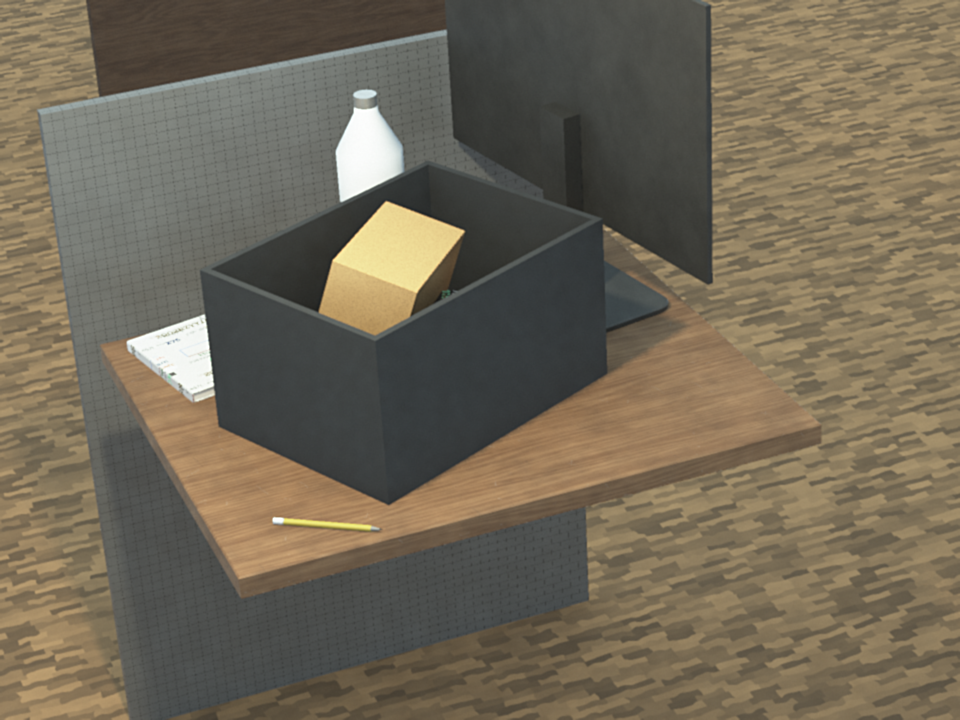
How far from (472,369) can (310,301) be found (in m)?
0.291

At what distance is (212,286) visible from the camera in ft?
9.473

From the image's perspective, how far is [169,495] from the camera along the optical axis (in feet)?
11.511

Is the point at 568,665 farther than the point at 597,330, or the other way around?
the point at 568,665

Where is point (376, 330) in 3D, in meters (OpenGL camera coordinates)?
(-0.123, 0.035, -2.846)

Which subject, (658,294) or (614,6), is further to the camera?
(658,294)

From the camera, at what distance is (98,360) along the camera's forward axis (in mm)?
3368

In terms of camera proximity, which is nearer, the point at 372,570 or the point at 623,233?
the point at 623,233

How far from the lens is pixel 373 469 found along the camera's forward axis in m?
2.807

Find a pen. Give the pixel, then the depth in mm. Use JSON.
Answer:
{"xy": [325, 524], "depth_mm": 2773}

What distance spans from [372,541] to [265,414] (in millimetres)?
260

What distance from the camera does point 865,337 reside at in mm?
4638

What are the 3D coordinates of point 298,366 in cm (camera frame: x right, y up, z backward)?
(-21.5, -0.8, -283.0)

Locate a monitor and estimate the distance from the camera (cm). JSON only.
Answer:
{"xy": [597, 119], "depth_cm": 306.8}

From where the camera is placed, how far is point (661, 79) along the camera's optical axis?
2.917 m

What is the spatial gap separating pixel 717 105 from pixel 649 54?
2.796 m

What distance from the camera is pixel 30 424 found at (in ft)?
14.792

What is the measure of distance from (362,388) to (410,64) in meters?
0.746

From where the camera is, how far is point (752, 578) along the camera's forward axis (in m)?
3.933
